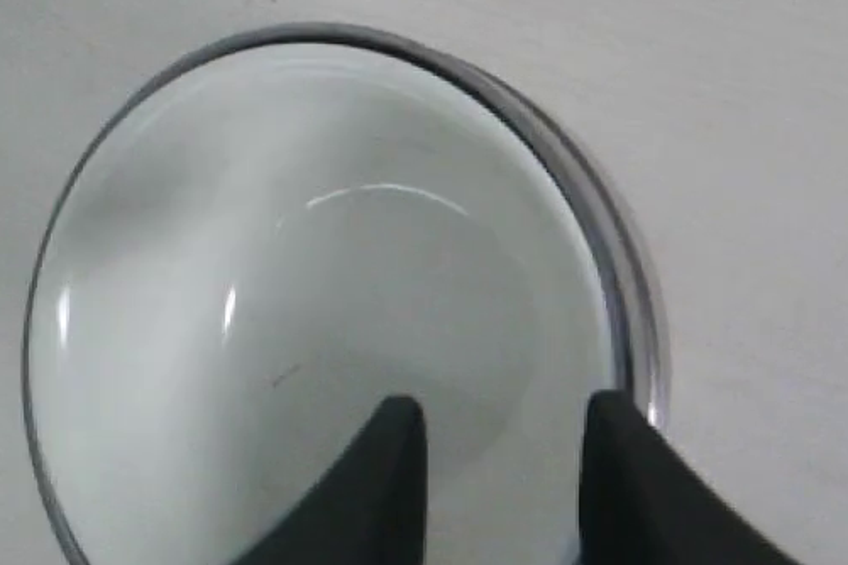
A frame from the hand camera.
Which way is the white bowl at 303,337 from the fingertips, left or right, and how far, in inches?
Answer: It comes to 2.0 inches to the left.
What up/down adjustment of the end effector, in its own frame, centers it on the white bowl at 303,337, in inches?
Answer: The gripper should go 1.3 inches down.
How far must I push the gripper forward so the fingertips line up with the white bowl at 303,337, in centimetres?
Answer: 9.9 centimetres along the approach axis.
